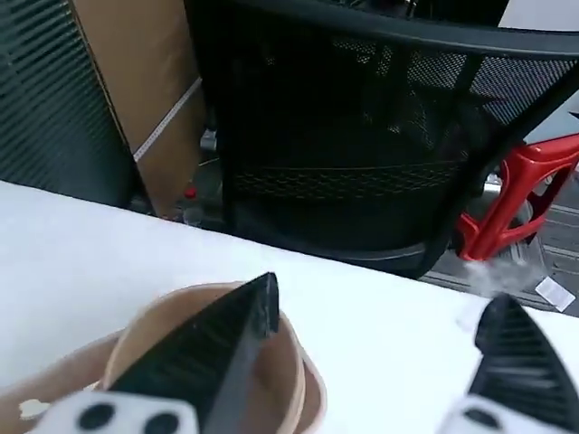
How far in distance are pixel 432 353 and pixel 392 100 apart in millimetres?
286

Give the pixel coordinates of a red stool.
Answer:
(516, 200)

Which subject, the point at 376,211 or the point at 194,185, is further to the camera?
the point at 194,185

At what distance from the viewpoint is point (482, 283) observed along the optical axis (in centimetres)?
130.4

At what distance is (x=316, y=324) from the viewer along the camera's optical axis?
14.32 inches

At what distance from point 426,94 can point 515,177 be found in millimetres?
781

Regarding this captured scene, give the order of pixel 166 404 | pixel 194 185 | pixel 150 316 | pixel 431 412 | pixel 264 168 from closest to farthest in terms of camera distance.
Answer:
pixel 166 404 → pixel 150 316 → pixel 431 412 → pixel 264 168 → pixel 194 185

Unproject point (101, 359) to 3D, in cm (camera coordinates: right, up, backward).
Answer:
(-8.7, -6.3, -18.0)

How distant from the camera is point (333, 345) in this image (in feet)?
1.157

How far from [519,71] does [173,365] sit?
0.489 metres

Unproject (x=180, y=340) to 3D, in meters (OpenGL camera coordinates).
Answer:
(-0.028, -0.029, -0.097)

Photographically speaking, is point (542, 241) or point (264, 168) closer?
point (264, 168)

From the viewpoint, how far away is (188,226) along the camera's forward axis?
1.368 feet

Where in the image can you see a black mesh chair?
(362, 136)

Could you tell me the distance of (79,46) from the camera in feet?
2.986

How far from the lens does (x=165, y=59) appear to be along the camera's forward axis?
118.2cm

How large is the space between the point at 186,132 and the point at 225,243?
1.069m

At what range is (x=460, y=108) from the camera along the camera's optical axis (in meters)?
0.501

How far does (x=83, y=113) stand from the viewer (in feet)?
3.222
